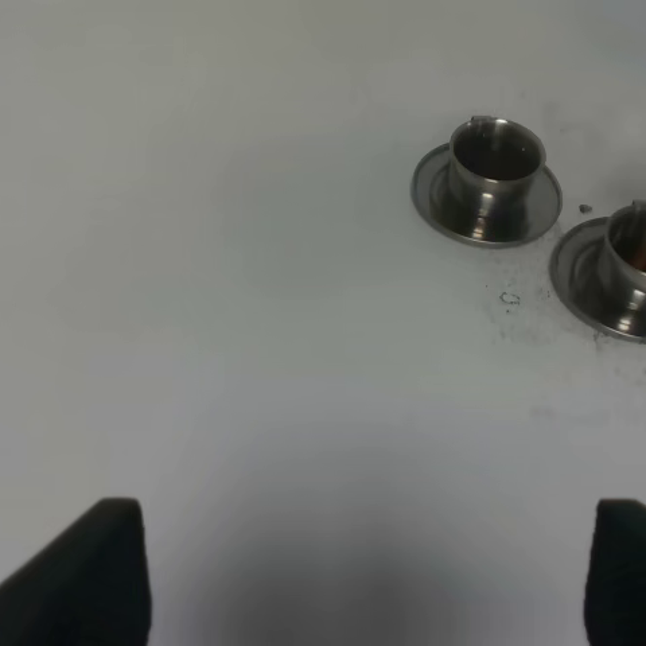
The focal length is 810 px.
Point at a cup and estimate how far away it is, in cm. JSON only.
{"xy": [495, 155], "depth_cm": 50.9}
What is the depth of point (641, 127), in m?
0.581
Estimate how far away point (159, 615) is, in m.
0.347
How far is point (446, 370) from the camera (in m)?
0.436
